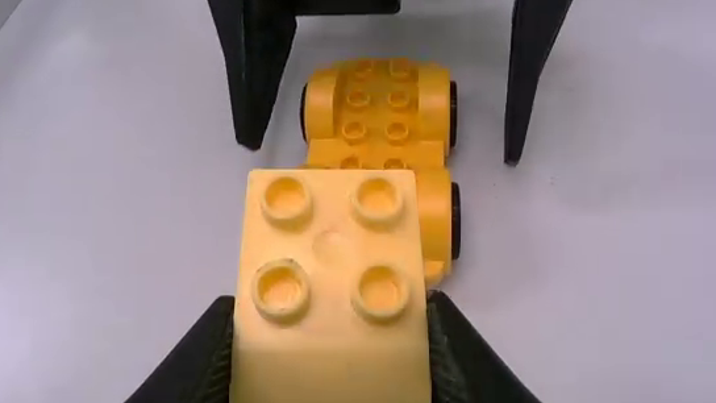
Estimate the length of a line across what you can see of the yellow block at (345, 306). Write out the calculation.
Physical span: about 3.2 cm
Edges: (236, 306), (425, 306)
Span in the image = 425 - 236 = 189 px
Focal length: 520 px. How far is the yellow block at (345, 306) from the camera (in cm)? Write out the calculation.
Distance = focal length * physical span / span in the image = 520 * 3.2 / 189 = 8.8 cm
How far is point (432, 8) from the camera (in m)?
0.269
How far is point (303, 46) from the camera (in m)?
0.267
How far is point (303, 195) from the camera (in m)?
0.098
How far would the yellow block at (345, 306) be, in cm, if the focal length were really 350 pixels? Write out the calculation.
Distance = focal length * physical span / span in the image = 350 * 3.2 / 189 = 5.9 cm
